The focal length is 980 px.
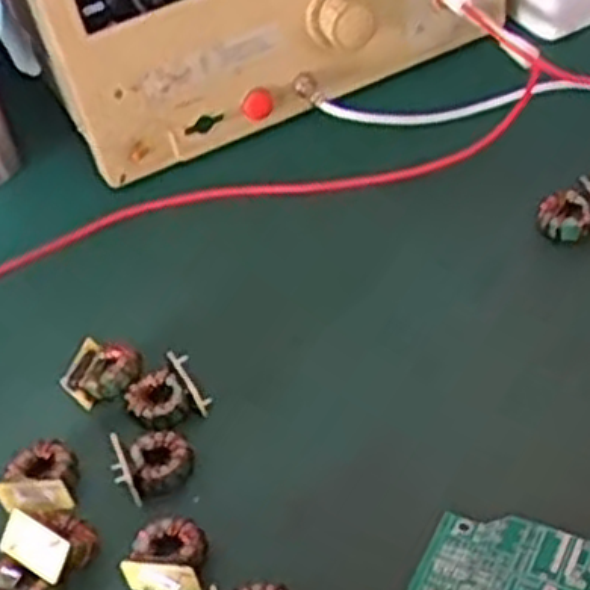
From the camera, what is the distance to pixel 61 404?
1.795 feet

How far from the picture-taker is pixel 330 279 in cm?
57.4

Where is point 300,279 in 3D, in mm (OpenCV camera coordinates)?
(4, -8, 573)

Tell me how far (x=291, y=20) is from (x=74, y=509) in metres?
0.35

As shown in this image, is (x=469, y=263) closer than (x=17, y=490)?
No

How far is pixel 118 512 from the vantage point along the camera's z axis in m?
0.49

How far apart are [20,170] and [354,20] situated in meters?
0.26

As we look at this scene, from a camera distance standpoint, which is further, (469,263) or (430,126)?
(430,126)

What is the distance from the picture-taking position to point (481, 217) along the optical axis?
59.4cm

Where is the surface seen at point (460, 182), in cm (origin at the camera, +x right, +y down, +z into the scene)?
(10.4, -6.9, 62.5)

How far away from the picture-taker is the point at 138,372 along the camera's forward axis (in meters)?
0.54

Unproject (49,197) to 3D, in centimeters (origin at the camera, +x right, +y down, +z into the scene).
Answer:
(-16.6, -6.3, 71.2)

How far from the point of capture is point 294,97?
690 millimetres

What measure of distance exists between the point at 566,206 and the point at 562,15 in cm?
19.8

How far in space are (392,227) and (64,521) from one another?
257mm

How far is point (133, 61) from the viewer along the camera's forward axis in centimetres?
62.5

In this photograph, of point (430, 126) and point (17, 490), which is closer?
point (17, 490)

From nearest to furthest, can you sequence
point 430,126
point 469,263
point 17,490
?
point 17,490 → point 469,263 → point 430,126

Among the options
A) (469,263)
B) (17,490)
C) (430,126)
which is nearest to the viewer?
(17,490)

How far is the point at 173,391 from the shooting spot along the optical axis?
53.5 cm

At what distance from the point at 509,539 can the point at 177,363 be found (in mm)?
204

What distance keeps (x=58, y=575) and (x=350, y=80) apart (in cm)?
39.5

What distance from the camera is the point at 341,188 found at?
0.64 metres
